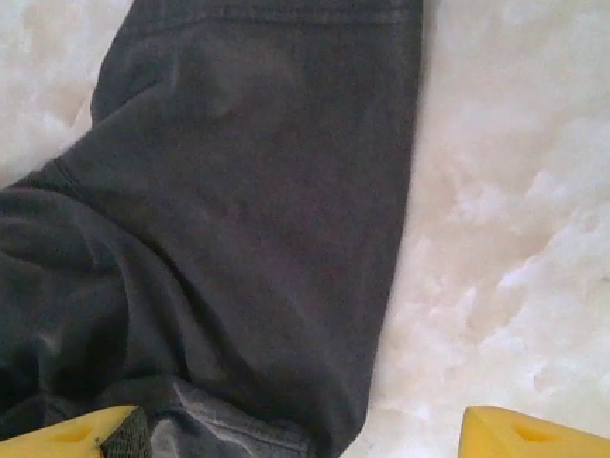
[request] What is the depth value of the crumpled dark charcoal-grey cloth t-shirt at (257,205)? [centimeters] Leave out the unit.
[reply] 25.3
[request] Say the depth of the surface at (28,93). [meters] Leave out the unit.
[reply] 0.340
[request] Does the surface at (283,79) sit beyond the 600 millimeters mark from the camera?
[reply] no
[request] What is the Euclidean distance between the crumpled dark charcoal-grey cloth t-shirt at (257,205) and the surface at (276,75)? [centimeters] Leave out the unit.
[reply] 5.9
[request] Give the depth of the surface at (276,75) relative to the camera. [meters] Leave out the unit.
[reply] 0.246
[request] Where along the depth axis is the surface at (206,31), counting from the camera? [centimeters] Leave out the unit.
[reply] 26.4
